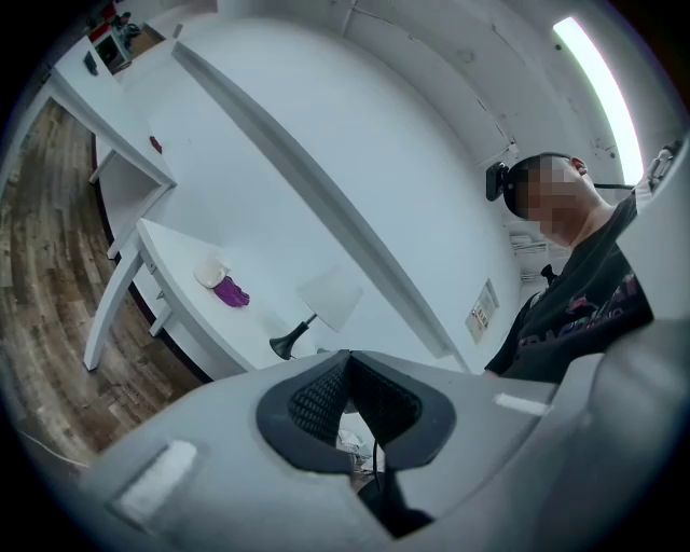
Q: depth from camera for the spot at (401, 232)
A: 97.2 cm.
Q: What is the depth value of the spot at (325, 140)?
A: 83.6 cm.
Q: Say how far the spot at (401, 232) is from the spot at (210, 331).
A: 101.0 cm.
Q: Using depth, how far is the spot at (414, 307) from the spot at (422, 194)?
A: 82.7 cm.
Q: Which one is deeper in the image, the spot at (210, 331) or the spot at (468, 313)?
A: The spot at (468, 313).
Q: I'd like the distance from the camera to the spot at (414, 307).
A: 114.6 cm.
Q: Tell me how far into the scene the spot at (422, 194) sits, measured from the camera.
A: 104.6 cm.
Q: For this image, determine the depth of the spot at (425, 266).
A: 102.1 cm.
